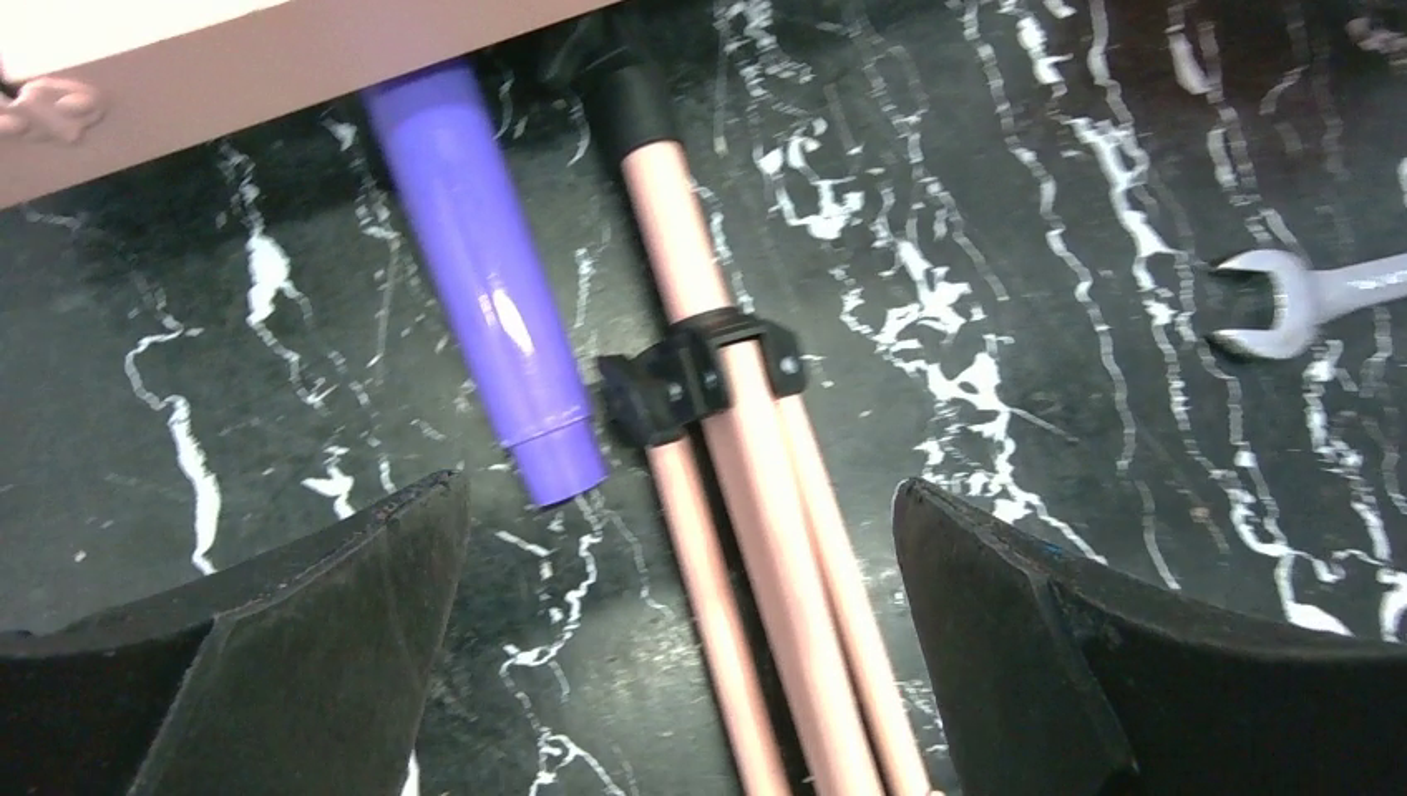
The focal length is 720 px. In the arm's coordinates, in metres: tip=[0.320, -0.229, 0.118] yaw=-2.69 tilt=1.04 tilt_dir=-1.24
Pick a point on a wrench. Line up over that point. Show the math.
Wrench: pixel (1316, 294)
Going straight down, the gripper lands at: (624, 497)
Error right in the picture ≈ 0.288 m
Error up in the picture ≈ 0.087 m
Picture right, in the arm's axes = (cos(yaw), sin(yaw)) = (cos(-2.69), sin(-2.69)) = (-0.900, -0.436)
Picture up, in the arm's axes = (-sin(yaw), cos(yaw)) = (0.436, -0.900)
Move = error right × picture right + error up × picture up = 0.288 × (-0.900, -0.436) + 0.087 × (0.436, -0.900) = (-0.221, -0.204) m
New position = tip + move = (0.320, -0.229) + (-0.221, -0.204) = (0.099, -0.433) m
Length of the move = √((-0.221)² + (-0.204)²) = 0.301 m
Lined up before the move (within 0.02 m)? 0.301 ≥ 0.02, so no
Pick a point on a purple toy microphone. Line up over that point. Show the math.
Purple toy microphone: pixel (432, 123)
Going straight down, the gripper lands at: (624, 497)
Error right in the picture ≈ -0.062 m
Error up in the picture ≈ 0.106 m
Picture right, in the arm's axes = (cos(yaw), sin(yaw)) = (cos(-2.69), sin(-2.69)) = (-0.900, -0.436)
Picture up, in the arm's axes = (-sin(yaw), cos(yaw)) = (0.436, -0.900)
Move = error right × picture right + error up × picture up = -0.062 × (-0.900, -0.436) + 0.106 × (0.436, -0.900) = (0.102, -0.068) m
New position = tip + move = (0.320, -0.229) + (0.102, -0.068) = (0.422, -0.297) m
Length of the move = √(0.102² + (-0.068)²) = 0.123 m
Lined up before the move (within 0.02 m)? 0.123 ≥ 0.02, so no
